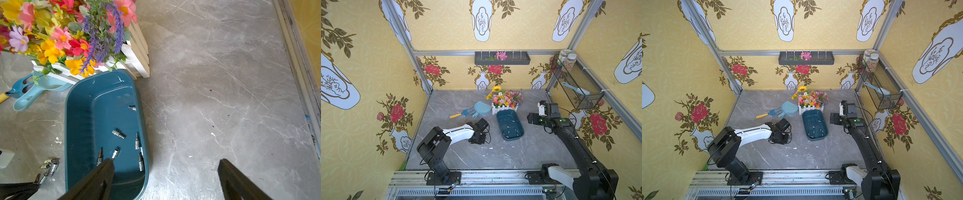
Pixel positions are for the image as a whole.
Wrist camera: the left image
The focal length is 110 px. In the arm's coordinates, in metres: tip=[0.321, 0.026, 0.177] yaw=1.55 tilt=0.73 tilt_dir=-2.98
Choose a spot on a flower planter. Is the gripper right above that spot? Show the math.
Flower planter: pixel (137, 52)
Going straight down, the gripper lands at: (176, 143)
Gap right in the image ~ -0.072 m
Gap up in the image ~ 0.173 m
Image right, in the arm's axes = (cos(yaw), sin(yaw)) = (cos(1.55), sin(1.55)) = (0.021, 1.000)
Image up, in the arm's axes = (-sin(yaw), cos(yaw)) = (-1.000, 0.021)
Move = gap right * image right + gap up * image up = -0.072 * (0.021, 1.000) + 0.173 * (-1.000, 0.021) = (-0.175, -0.068) m
New position = tip + move = (0.321, 0.026) + (-0.175, -0.068) = (0.146, -0.042) m
Length of the move = sqrt((-0.175)**2 + (-0.068)**2) = 0.188 m
Lined up (within 0.02 m)? 0.188 >= 0.02, so no
